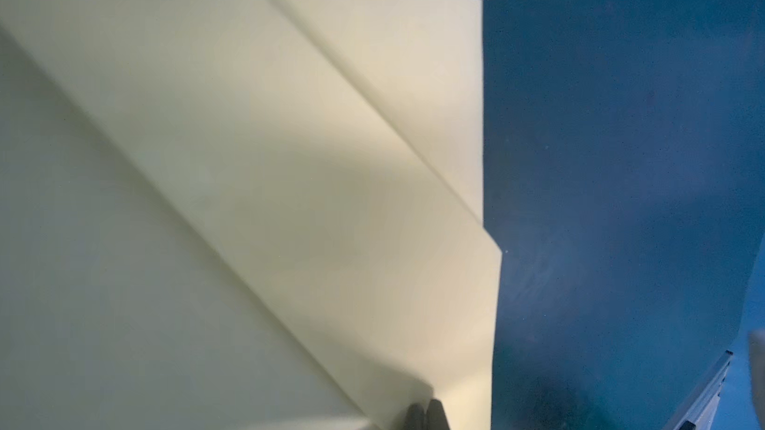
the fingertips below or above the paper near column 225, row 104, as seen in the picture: below
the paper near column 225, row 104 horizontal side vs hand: left
